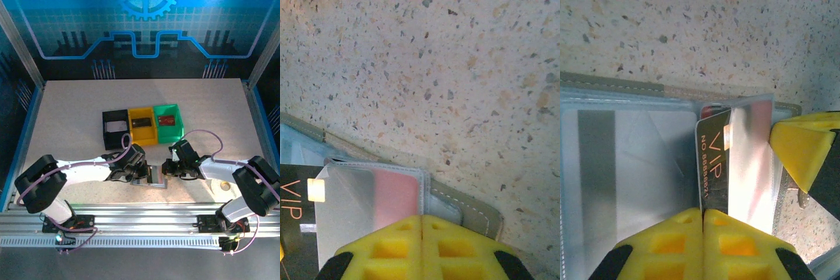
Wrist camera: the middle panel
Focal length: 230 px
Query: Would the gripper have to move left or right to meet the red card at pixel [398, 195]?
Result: left
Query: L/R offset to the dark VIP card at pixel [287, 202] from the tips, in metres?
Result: 0.064 left
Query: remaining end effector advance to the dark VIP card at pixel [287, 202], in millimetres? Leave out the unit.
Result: 16
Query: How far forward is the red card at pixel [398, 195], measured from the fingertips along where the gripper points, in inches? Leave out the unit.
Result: 0.3
